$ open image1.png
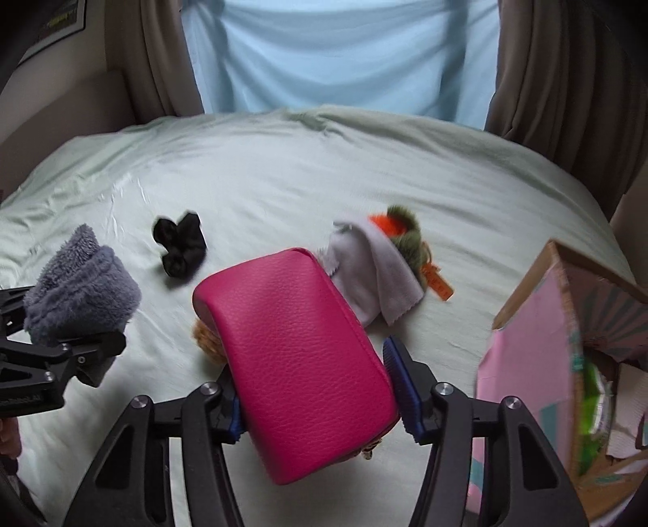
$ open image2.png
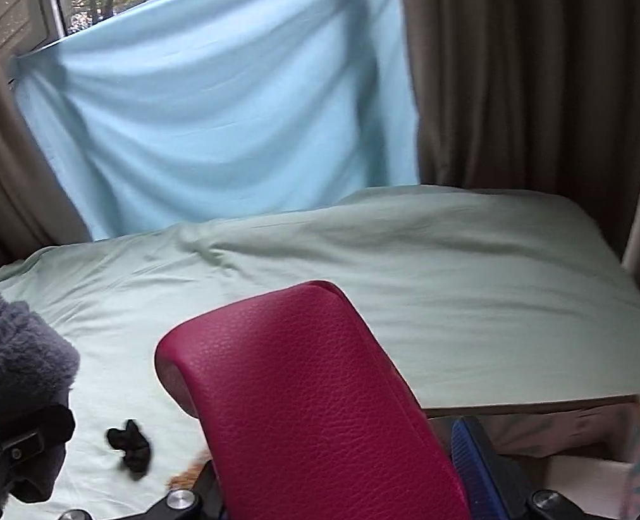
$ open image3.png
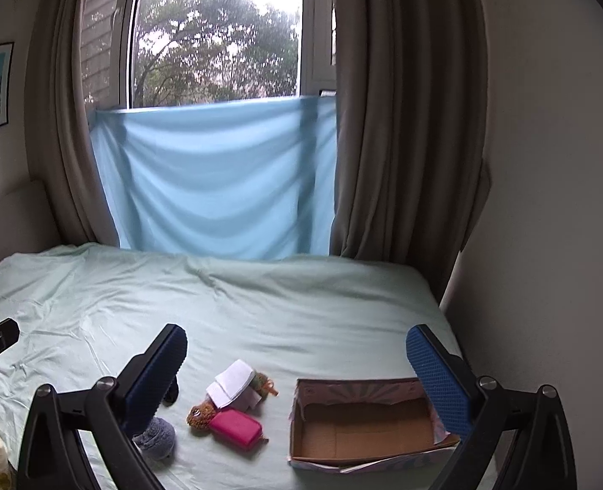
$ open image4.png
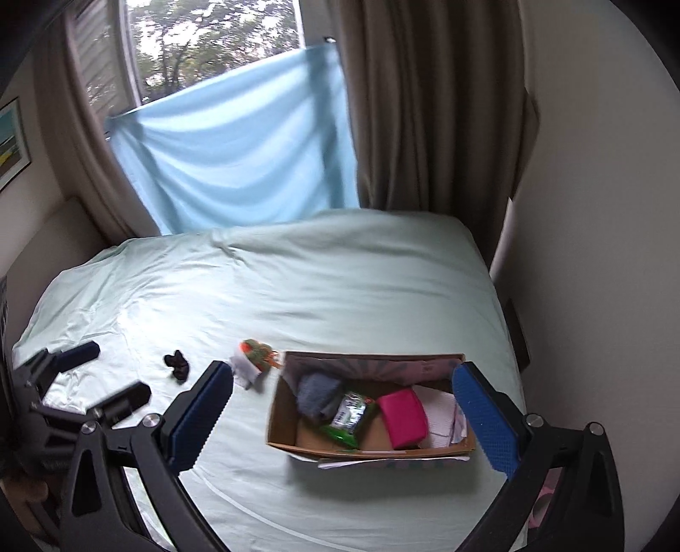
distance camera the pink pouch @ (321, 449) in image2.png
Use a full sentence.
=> From where the picture was taken, the pink pouch @ (321, 449) in image2.png is about 8.3 cm away.
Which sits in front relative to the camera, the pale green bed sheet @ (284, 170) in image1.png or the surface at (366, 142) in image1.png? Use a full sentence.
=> Of the two, the pale green bed sheet @ (284, 170) in image1.png and the surface at (366, 142) in image1.png, the one nearest the camera is the pale green bed sheet @ (284, 170) in image1.png.
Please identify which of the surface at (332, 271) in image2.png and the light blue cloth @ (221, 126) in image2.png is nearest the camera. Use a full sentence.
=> For the surface at (332, 271) in image2.png versus the light blue cloth @ (221, 126) in image2.png, closer to the camera is the surface at (332, 271) in image2.png.
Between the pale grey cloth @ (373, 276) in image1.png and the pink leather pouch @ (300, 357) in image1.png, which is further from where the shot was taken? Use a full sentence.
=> Of the pink leather pouch @ (300, 357) in image1.png and the pale grey cloth @ (373, 276) in image1.png, the more distant from the viewpoint is the pale grey cloth.
